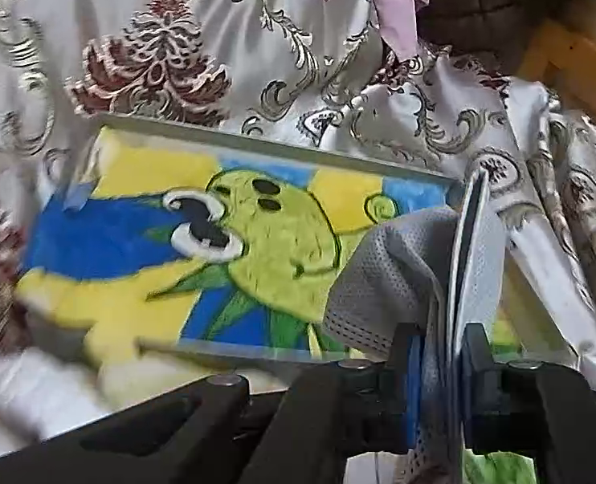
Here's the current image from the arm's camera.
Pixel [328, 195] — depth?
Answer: around 530 mm
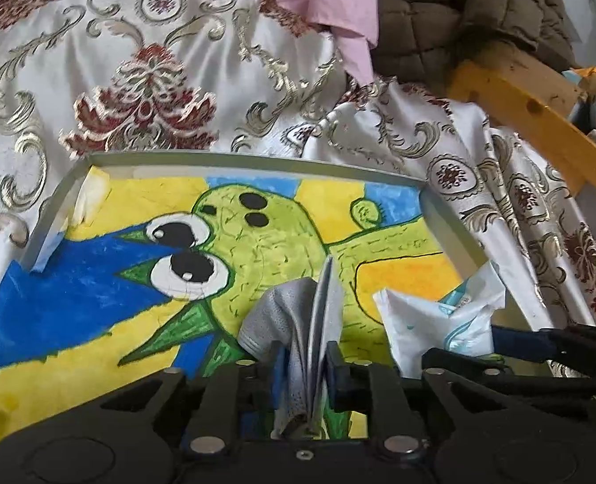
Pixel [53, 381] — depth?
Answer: around 129 mm
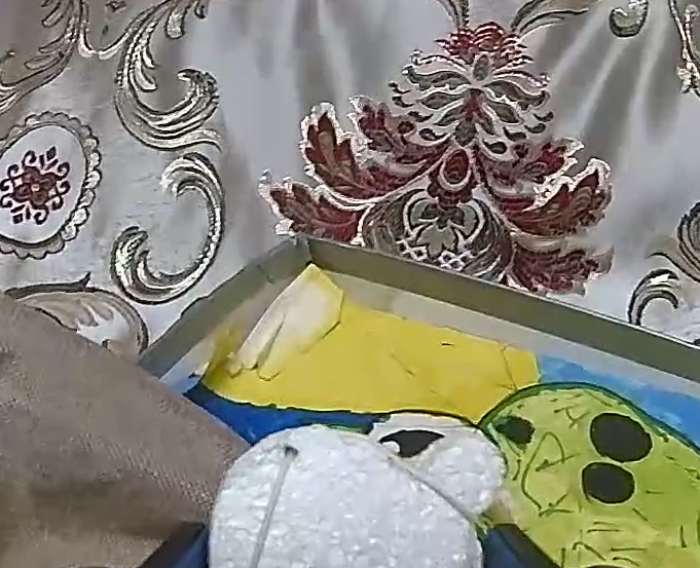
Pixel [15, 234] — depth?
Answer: around 327 mm
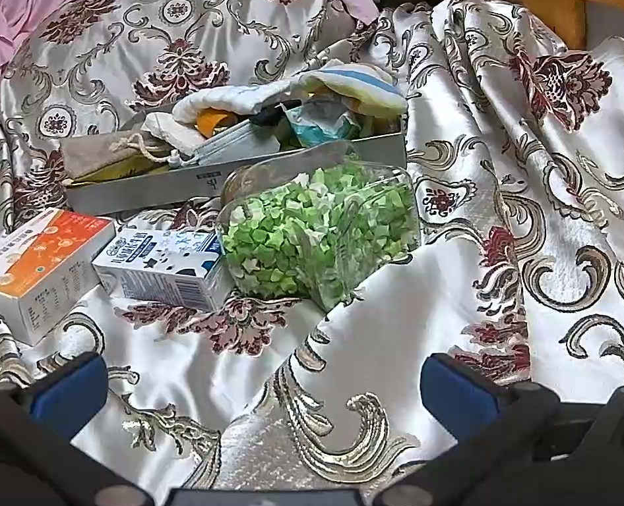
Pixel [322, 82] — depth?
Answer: around 436 mm
